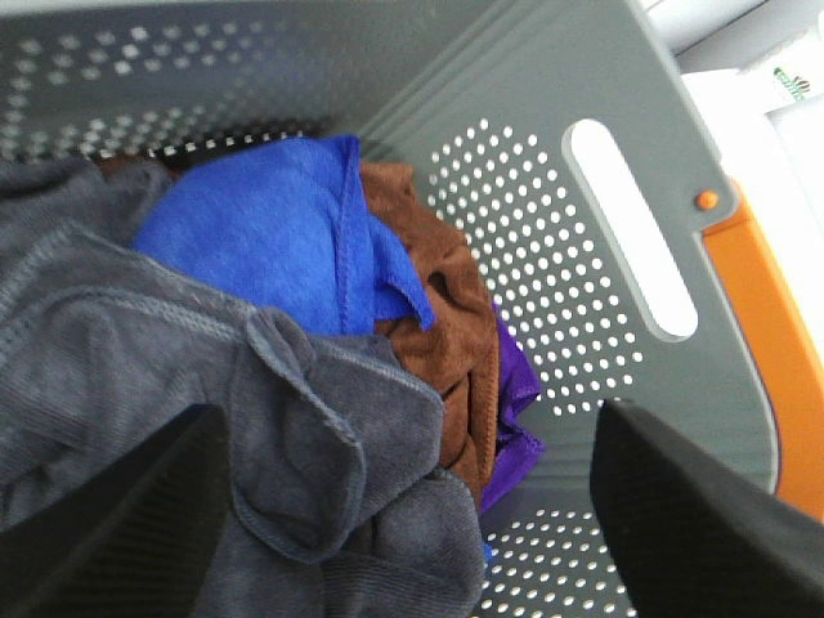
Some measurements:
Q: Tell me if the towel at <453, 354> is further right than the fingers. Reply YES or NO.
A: YES
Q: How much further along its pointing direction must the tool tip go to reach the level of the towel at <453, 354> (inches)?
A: 6.8 in
